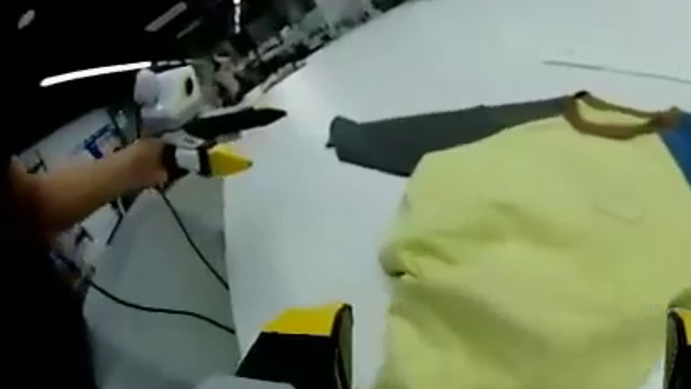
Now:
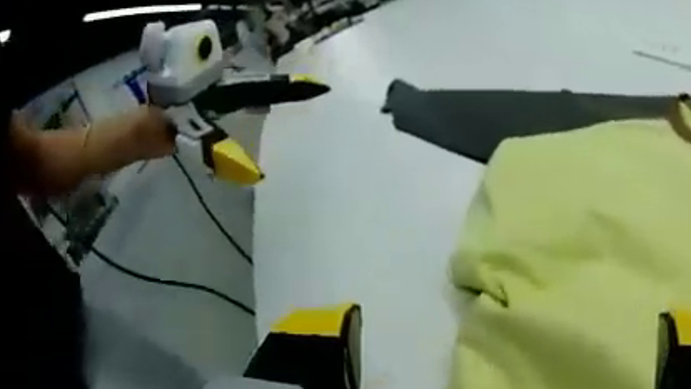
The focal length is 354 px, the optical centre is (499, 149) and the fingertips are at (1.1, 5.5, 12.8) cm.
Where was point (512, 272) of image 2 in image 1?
[426, 255]
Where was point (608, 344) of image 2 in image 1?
[511, 303]
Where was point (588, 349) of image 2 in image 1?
[494, 309]
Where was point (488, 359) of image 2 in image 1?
[410, 322]
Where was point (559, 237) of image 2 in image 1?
[466, 226]
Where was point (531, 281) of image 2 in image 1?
[443, 261]
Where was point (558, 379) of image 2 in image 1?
[470, 335]
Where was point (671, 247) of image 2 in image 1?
[566, 222]
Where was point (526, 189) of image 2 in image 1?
[440, 192]
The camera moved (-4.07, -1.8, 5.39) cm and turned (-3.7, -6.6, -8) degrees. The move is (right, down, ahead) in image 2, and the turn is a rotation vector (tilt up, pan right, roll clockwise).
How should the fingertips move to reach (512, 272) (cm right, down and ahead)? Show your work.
In image 1: (426, 255)
Lens distortion: too large to triangulate
Depth by eye ≈ 19.4 cm
Right of the camera ≈ 0.7 cm
Down from the camera ≈ 7.0 cm
Offset = (right, down, depth) − fingertips = (0.7, 7.0, 19.4) − (1.1, 5.5, 12.8) = (-0.4, 1.5, 6.6) cm
Would the fingertips close on that exact spot? no
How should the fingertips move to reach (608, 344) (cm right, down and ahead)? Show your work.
In image 1: (511, 303)
Lens distortion: too large to triangulate
Depth by eye ≈ 15.9 cm
Right of the camera ≈ 5.7 cm
Down from the camera ≈ 10.2 cm
Offset = (right, down, depth) − fingertips = (5.7, 10.2, 15.9) − (1.1, 5.5, 12.8) = (4.6, 4.7, 3.1) cm
Would the fingertips close on that exact spot? no
